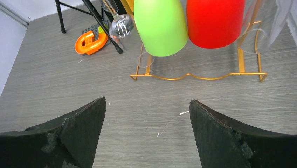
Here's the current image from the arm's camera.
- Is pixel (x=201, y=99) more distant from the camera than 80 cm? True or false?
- false
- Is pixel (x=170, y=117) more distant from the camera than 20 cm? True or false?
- true
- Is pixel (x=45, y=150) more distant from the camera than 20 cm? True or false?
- false
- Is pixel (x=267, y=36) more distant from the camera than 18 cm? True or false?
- true
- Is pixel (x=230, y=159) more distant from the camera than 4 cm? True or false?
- true
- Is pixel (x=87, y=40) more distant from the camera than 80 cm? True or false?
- false
